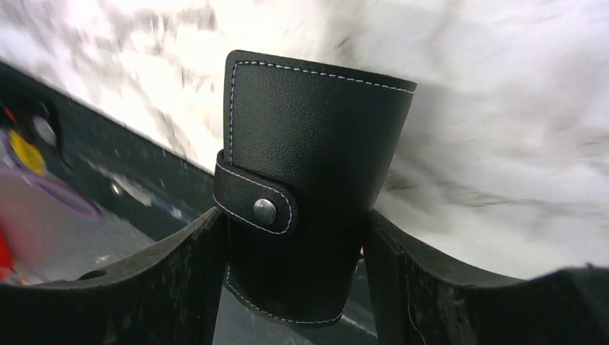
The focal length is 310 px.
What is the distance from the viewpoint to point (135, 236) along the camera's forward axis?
1.177 ft

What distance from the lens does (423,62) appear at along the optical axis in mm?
145

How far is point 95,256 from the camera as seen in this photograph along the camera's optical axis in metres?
0.45

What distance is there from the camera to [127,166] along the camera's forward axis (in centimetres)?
30.2

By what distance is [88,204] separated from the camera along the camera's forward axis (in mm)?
378

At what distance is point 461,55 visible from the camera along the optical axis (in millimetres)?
137

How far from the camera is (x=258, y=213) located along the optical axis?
116 mm

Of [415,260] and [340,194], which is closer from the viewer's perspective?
[415,260]

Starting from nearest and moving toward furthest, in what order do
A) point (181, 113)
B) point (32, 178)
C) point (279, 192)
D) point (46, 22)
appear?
1. point (279, 192)
2. point (181, 113)
3. point (46, 22)
4. point (32, 178)

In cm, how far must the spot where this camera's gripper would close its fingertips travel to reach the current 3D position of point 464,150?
9.0

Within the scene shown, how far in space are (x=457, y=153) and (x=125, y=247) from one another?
39.3cm

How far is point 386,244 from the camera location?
0.10m

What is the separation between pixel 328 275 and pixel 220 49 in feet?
0.49

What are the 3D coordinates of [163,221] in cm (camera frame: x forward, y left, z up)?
(31.6, 14.6, -4.9)

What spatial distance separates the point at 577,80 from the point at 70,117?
15.60 inches

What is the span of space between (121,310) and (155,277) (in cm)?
1.4

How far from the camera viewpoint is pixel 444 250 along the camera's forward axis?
0.18 meters

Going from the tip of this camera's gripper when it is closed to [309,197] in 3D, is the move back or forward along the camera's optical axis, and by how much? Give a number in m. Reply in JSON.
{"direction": "back", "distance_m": 0.038}

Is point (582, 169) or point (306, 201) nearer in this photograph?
point (306, 201)

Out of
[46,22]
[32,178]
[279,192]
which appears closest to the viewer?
[279,192]

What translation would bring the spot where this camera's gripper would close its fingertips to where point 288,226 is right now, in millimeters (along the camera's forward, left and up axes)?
(-36, 1, 0)

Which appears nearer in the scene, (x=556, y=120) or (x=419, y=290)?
(x=419, y=290)

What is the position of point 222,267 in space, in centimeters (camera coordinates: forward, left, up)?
(13.1, 3.5, -3.9)

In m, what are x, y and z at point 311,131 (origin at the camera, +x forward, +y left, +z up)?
(0.103, -0.002, 0.014)

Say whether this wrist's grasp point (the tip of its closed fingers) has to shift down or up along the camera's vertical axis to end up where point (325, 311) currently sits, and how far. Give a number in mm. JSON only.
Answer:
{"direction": "down", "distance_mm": 41}

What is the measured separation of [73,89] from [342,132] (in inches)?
11.84

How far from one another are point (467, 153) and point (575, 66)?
5.3 centimetres
